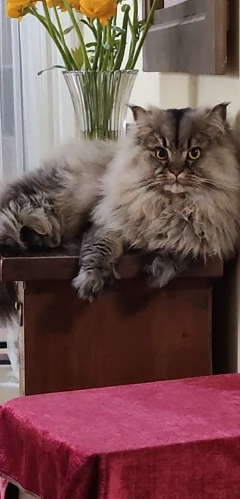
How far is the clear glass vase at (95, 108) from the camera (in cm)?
181.5
